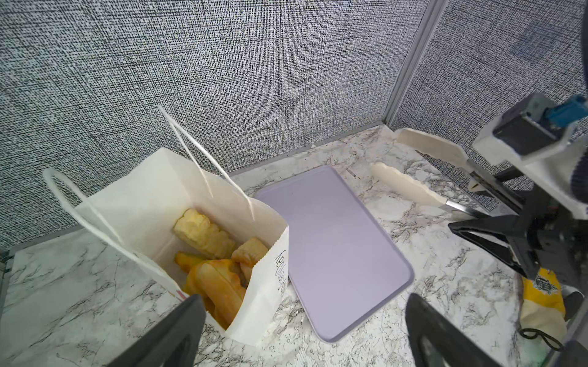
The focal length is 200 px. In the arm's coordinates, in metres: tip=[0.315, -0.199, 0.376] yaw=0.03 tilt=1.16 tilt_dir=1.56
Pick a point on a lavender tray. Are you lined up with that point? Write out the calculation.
Lavender tray: at (337, 247)
Where the gripper would land if it went straight down: (282, 355)
Gap right in the image ≈ 0.125 m
Gap up in the image ≈ 0.194 m
Image right, in the arm's axes = (cos(yaw), sin(yaw)) = (cos(0.03), sin(0.03)) = (1.000, 0.030)
Image up, in the arm's axes = (-sin(yaw), cos(yaw)) = (-0.030, 1.000)
Move = gap right · image right + gap up · image up = 0.125 · (1.000, 0.030) + 0.194 · (-0.030, 1.000) = (0.119, 0.198) m
Goal = tip + move = (0.315, -0.199) + (0.119, 0.198) = (0.434, -0.001) m
Length of the move = √(0.119² + 0.198²) = 0.231 m
Lined up (within 0.02 m)? 0.231 ≥ 0.02, so no
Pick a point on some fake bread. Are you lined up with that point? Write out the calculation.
Fake bread: at (216, 283)
Where the gripper would land if it went straight down: (282, 355)
Gap right in the image ≈ -0.089 m
Gap up in the image ≈ 0.059 m
Image right, in the arm's axes = (cos(yaw), sin(yaw)) = (cos(0.03), sin(0.03)) = (1.000, 0.030)
Image up, in the arm's axes = (-sin(yaw), cos(yaw)) = (-0.030, 1.000)
Move = gap right · image right + gap up · image up = -0.089 · (1.000, 0.030) + 0.059 · (-0.030, 1.000) = (-0.091, 0.056) m
Goal = tip + move = (0.315, -0.199) + (-0.091, 0.056) = (0.224, -0.143) m
Length of the move = √((-0.091)² + 0.056²) = 0.107 m
Lined up (within 0.02 m)? 0.107 ≥ 0.02, so no
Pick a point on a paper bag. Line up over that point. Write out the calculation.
Paper bag: at (149, 197)
Where the gripper would land if it went straight down: (282, 355)
Gap right in the image ≈ -0.201 m
Gap up in the image ≈ 0.160 m
Image right, in the arm's axes = (cos(yaw), sin(yaw)) = (cos(0.03), sin(0.03)) = (1.000, 0.030)
Image up, in the arm's axes = (-sin(yaw), cos(yaw)) = (-0.030, 1.000)
Move = gap right · image right + gap up · image up = -0.201 · (1.000, 0.030) + 0.160 · (-0.030, 1.000) = (-0.206, 0.154) m
Goal = tip + move = (0.315, -0.199) + (-0.206, 0.154) = (0.109, -0.045) m
Length of the move = √((-0.206)² + 0.154²) = 0.257 m
Lined up before moving (within 0.02 m)? 0.257 ≥ 0.02, so no
